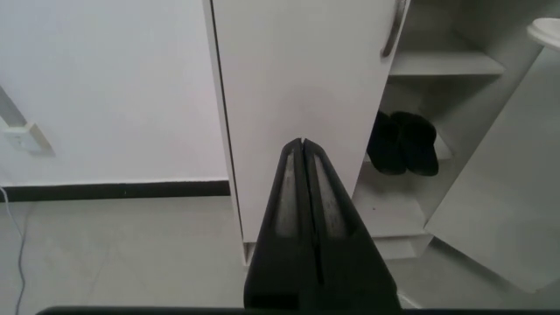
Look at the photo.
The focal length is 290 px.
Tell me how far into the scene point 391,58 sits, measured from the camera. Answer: 377 millimetres
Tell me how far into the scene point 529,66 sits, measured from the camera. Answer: 427 millimetres
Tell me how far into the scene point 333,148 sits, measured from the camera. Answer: 479 millimetres
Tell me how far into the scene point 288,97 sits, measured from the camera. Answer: 402 millimetres
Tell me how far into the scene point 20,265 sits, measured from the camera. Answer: 768 millimetres
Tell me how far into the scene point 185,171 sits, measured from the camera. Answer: 855 millimetres
